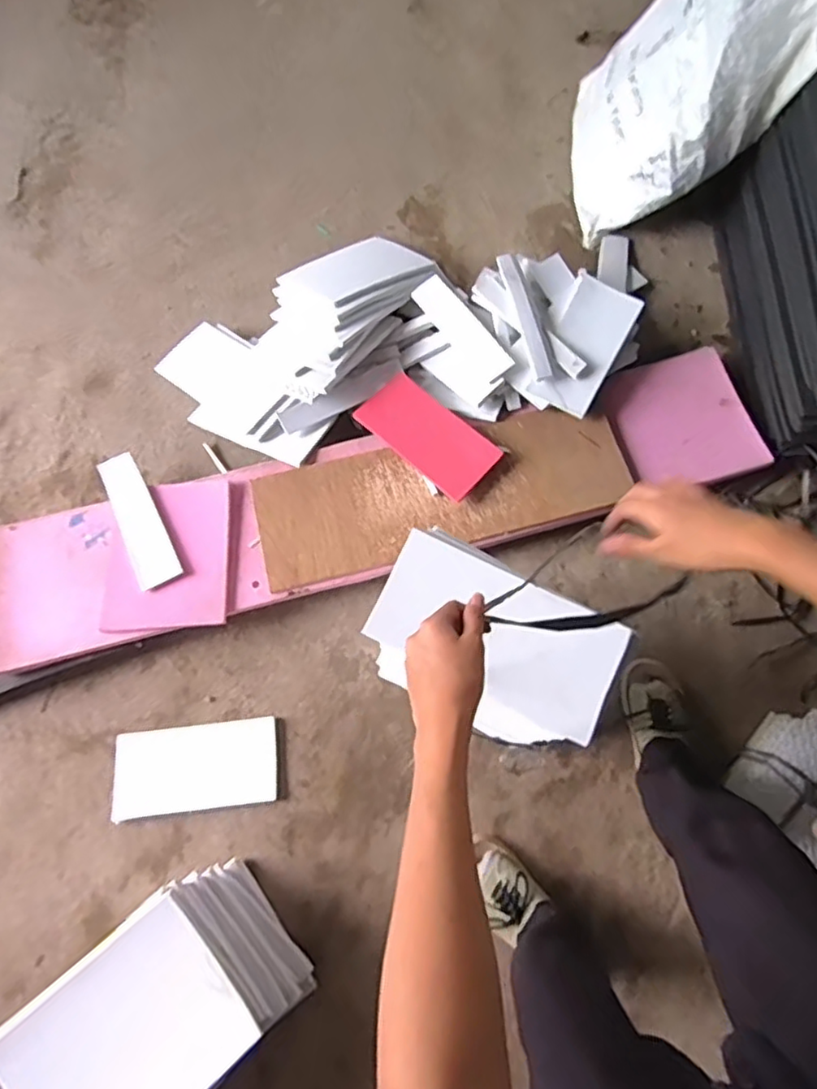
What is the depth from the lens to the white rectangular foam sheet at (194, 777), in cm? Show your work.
Edge pixels: (112, 780), (280, 759)
True span parallel to the image plane ≈ 28.8 cm
Apparent span = √((280 − 112)² + (780 − 759)²) = 169 px
Focal length ≈ 640 px
Distance = focal length × true span ÷ apparent span = 640 × 28.8 ÷ 169 = 109.1 cm
